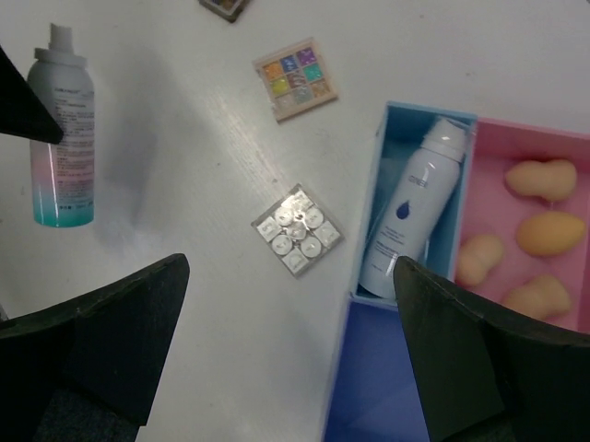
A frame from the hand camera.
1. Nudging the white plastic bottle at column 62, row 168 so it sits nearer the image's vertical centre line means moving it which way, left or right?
right
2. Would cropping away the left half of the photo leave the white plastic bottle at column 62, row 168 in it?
no
